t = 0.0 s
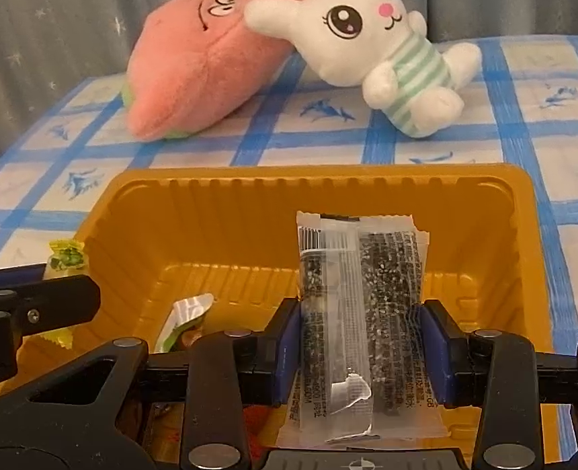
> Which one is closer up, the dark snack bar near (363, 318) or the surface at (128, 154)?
The nearer one is the dark snack bar near (363, 318).
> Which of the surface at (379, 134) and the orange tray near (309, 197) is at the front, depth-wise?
Pretty sure it's the orange tray near (309, 197).
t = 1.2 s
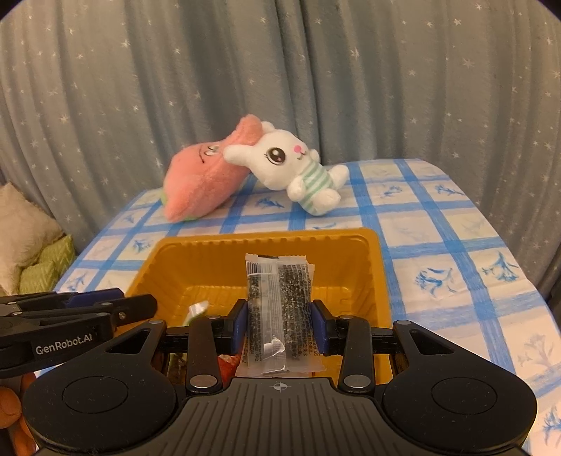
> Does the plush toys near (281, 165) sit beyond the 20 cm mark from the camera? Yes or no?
yes
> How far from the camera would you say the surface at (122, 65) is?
About 48.5 cm from the camera.
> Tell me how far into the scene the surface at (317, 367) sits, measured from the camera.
Roughly 12.0 cm.
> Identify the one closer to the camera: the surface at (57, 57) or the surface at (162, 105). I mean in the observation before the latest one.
The surface at (162, 105) is closest.
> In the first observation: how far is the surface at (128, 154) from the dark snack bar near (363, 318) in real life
It's about 42.7 cm.
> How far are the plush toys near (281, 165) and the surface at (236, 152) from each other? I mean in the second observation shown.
Approximately 7.3 cm.
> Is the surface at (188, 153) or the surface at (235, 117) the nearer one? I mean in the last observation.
The surface at (188, 153) is the nearer one.
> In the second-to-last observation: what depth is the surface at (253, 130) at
Estimated at 48.4 cm.
